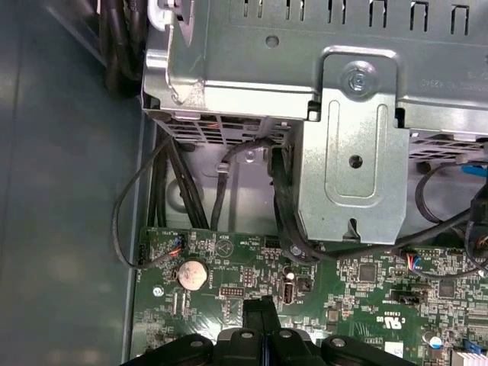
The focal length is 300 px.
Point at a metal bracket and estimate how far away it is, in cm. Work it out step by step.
Location: (353, 156)
Endpoints: (348, 239), (355, 56)
Span in pixels = √((355 − 348)² + (239 − 56)²) = 183 px
Actual span ≈ 8.2 cm
Depth = focal length × actual span / span in pixels = 300 × 8.2 / 183 = 13.4 cm
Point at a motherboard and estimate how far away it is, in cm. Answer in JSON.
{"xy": [368, 299], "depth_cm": 21.3}
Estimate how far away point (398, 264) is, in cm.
21.4
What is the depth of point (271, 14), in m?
0.135
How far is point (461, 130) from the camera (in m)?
0.137
